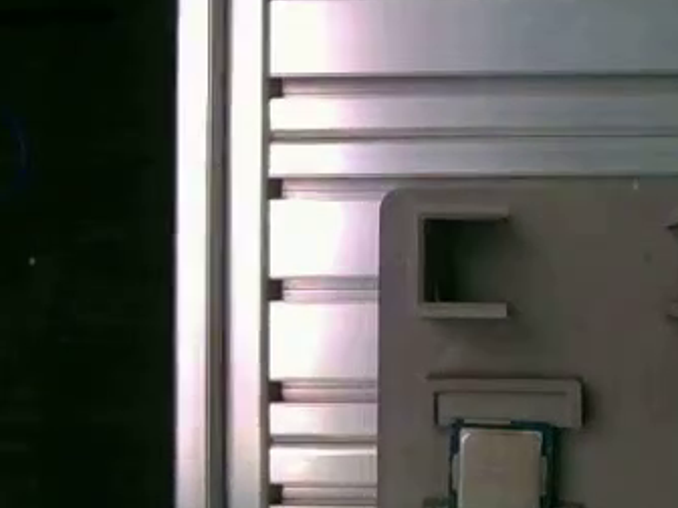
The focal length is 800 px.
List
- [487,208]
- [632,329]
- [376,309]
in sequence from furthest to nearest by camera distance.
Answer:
[376,309] > [632,329] > [487,208]

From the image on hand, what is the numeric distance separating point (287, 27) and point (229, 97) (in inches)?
1.45

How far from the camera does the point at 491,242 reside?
30.0 centimetres

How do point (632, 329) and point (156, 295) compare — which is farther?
point (156, 295)

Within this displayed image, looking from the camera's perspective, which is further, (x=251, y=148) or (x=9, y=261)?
(x=9, y=261)

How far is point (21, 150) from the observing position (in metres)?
1.269

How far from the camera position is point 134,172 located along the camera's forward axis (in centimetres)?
123.6

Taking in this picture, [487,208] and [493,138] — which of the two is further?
[493,138]

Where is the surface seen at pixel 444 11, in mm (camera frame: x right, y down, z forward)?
(42, -96, 311)

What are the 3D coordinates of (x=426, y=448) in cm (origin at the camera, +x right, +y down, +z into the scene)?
(3.3, 7.4, 30.2)

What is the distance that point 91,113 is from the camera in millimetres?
1250

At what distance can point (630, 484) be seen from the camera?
28.9 centimetres

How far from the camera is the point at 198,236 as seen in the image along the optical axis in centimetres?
32.5

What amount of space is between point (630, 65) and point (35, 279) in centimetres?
112.0

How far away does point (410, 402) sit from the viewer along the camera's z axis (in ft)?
0.993

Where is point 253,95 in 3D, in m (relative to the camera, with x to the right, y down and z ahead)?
(-0.033, -0.063, 0.323)

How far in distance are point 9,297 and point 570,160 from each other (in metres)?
1.128

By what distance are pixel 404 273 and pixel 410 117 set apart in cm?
6.2

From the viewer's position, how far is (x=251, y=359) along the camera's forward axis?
12.62 inches

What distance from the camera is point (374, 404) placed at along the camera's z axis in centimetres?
31.3

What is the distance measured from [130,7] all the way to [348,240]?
1.046 meters

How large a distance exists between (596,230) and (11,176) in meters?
1.145

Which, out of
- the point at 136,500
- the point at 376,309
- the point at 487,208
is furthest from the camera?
the point at 136,500
